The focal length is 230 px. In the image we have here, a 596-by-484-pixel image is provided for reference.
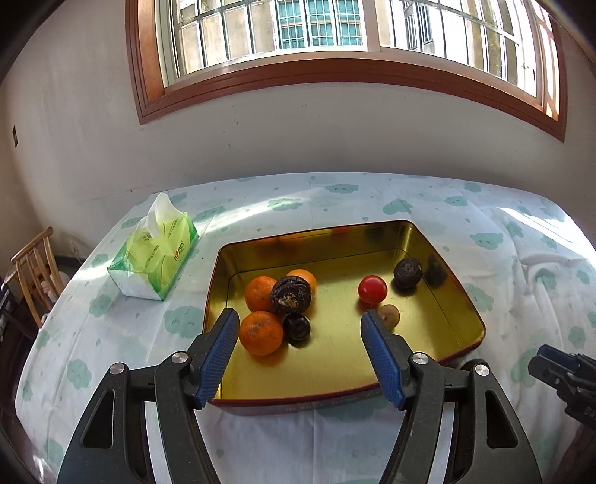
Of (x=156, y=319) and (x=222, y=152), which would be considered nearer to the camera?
(x=156, y=319)

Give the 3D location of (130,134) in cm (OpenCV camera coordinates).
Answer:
(-62.4, -43.5, 59.0)

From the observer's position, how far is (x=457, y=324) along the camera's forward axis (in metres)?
0.182

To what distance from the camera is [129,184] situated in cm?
73.5

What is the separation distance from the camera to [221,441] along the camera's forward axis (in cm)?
13.6

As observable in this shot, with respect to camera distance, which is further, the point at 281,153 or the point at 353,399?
the point at 281,153

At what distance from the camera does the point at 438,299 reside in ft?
0.718

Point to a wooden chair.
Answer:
(34, 268)

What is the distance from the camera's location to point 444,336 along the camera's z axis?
189 mm

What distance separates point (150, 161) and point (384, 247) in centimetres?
82.5

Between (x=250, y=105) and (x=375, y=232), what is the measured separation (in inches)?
20.01

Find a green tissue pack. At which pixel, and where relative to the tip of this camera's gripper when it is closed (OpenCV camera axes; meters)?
[157,257], offset (-0.184, -0.028, 0.125)

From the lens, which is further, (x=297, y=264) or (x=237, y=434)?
(x=297, y=264)

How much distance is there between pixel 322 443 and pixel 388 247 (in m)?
0.242

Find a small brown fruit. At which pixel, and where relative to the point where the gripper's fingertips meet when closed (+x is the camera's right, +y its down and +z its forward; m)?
[389,315], offset (0.085, 0.025, 0.067)

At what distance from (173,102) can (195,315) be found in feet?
2.139

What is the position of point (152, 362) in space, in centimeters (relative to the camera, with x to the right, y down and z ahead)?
(-16.0, 12.1, 19.2)

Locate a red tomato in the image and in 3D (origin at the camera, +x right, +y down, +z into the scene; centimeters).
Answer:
(371, 289), at (7.4, 3.8, 22.2)

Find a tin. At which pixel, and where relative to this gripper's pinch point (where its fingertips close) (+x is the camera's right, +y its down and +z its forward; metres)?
(462, 298), offset (0.153, 0.008, 0.042)

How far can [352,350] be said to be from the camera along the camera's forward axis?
0.650 ft

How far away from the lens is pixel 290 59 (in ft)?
1.463

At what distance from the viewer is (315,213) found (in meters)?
0.380
